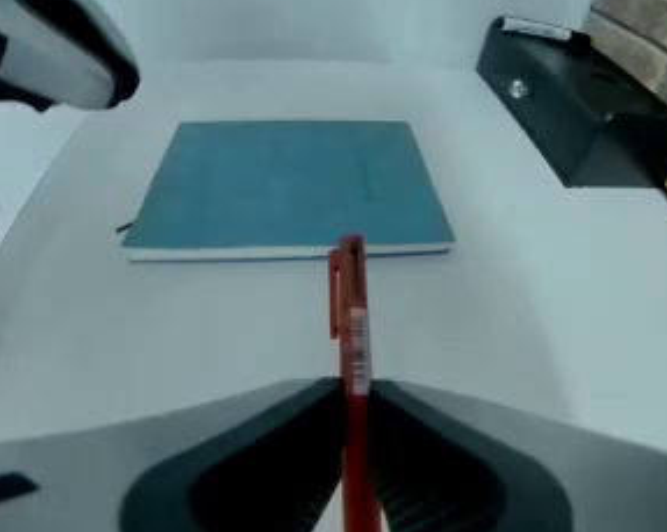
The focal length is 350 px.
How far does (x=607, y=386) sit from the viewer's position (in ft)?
0.565

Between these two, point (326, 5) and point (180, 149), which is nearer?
point (180, 149)

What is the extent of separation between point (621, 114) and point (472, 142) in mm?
136

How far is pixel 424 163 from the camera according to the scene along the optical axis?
26.8 cm

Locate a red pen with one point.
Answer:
(347, 326)

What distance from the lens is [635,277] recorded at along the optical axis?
0.710 feet

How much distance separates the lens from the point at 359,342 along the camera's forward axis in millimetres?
132

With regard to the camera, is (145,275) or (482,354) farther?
(145,275)

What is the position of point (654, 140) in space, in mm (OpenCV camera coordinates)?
(291, -105, 230)

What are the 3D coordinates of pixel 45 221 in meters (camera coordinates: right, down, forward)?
(-0.227, -0.027, 0.236)

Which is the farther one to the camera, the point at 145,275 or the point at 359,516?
the point at 145,275

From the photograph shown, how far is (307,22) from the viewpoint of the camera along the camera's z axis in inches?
14.85

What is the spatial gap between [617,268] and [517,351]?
12.4 centimetres

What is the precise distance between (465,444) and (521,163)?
297mm

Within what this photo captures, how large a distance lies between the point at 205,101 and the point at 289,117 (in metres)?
0.099

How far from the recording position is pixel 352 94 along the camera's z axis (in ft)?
1.158

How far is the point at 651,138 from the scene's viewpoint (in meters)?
0.228

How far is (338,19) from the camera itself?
37.5 centimetres
